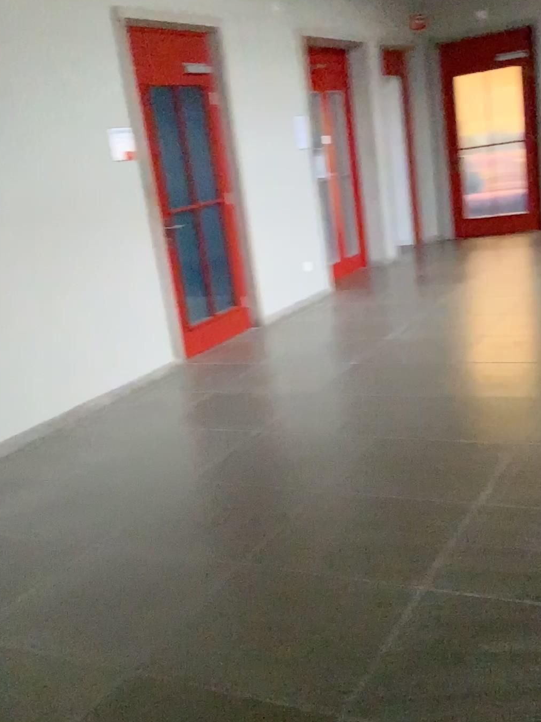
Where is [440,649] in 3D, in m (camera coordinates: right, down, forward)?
(0.48, 0.82, 2.38)

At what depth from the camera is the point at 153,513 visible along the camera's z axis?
3621 mm

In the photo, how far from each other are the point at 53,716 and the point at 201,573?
826mm

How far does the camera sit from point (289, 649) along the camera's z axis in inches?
98.0

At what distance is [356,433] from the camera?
4.27 m

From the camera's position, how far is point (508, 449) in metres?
3.78

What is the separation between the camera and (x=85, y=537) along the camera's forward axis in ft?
11.4

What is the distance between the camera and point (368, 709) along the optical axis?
7.13 ft

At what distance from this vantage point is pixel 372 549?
303 centimetres

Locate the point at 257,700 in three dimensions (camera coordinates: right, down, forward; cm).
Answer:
(-4, 92, 227)

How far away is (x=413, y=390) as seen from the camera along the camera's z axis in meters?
4.85

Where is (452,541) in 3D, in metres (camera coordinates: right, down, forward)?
(0.65, 0.64, 3.01)

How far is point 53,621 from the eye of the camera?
2.83 meters
